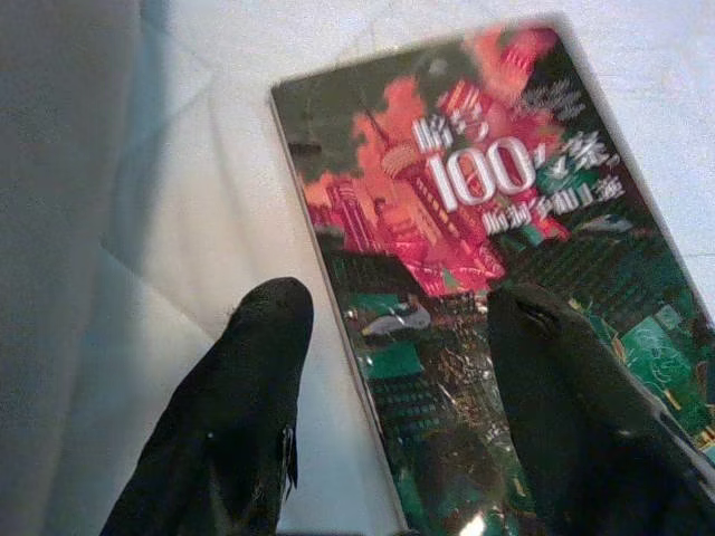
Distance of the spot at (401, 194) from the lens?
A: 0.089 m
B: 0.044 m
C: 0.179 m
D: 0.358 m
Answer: C
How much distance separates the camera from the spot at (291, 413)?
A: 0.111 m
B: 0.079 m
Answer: B
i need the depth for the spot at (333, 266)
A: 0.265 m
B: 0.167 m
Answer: B
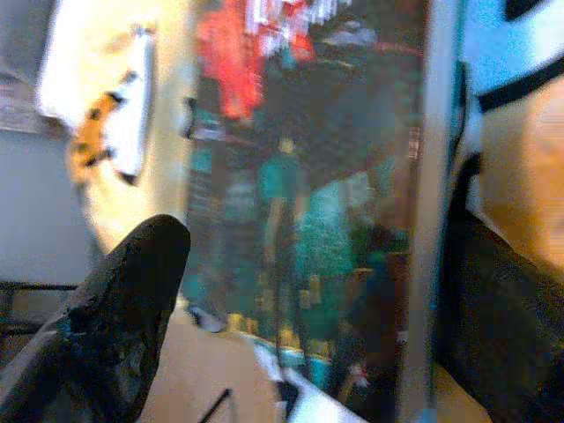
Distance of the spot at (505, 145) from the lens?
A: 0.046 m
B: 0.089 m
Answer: B
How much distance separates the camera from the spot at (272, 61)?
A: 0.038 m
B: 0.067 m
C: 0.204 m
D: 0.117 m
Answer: D
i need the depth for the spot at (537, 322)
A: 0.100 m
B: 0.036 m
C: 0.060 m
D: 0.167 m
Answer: C
